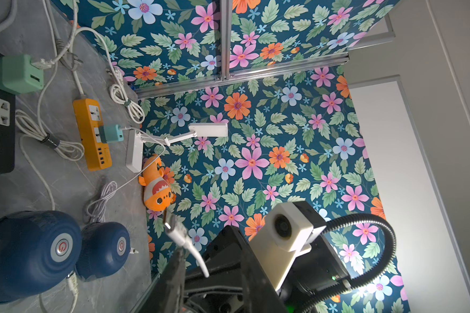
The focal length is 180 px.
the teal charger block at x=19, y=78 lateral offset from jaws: 26 cm to the left
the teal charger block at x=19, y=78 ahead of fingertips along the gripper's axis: 19 cm
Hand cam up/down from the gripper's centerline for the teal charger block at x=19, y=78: up
